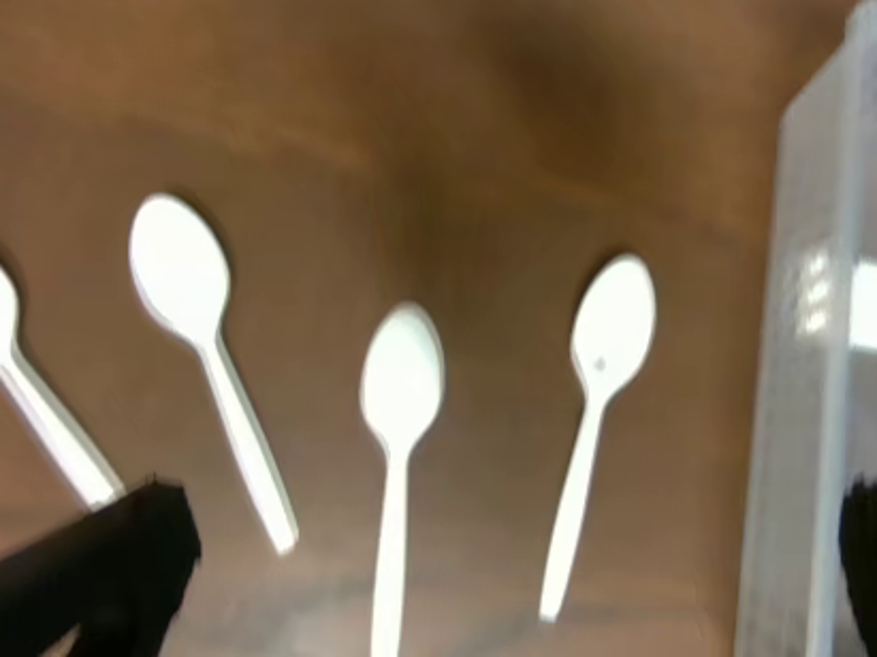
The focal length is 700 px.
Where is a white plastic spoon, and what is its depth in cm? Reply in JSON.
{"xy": [402, 372], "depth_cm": 32.8}
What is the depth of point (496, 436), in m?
0.332
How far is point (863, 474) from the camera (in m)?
0.347
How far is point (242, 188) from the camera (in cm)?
34.2
